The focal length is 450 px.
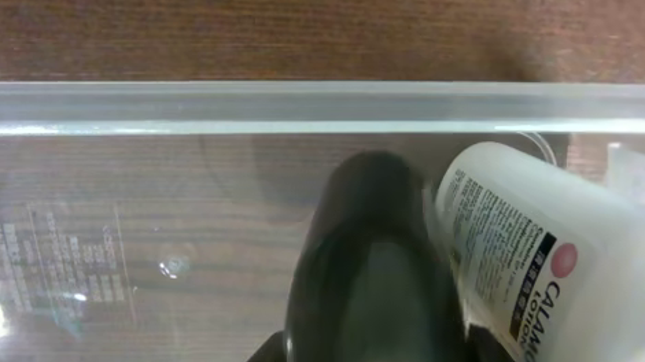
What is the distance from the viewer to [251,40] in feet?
0.49

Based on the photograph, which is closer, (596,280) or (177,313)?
(596,280)

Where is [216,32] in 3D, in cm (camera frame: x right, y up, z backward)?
(-3.4, 4.8, -14.9)

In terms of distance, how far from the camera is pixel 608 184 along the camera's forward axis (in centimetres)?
16.1

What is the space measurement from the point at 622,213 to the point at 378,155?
92mm

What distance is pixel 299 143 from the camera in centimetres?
15.8

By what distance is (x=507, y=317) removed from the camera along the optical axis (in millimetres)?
90

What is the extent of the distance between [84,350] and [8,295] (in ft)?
0.11

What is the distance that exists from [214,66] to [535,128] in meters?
0.11

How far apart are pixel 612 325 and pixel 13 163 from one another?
0.18m

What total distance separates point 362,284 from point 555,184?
5.4 cm

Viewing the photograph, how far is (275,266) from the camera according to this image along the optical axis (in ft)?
0.56

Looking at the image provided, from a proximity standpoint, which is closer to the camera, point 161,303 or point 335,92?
point 335,92

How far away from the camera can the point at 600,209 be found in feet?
0.26

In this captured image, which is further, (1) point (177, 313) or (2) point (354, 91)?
(1) point (177, 313)

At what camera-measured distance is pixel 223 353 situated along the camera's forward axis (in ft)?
0.59

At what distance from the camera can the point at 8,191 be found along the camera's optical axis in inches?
6.45

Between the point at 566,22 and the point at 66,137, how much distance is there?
0.574 ft

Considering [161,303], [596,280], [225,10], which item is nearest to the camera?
[596,280]

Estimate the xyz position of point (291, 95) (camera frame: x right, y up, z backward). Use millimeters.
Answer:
(-10, 29, -154)

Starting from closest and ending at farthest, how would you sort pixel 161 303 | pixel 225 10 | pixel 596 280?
1. pixel 596 280
2. pixel 225 10
3. pixel 161 303

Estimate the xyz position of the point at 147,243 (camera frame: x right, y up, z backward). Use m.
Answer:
(-0.064, -0.023, -0.168)

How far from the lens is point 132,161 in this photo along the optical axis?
16.1 centimetres
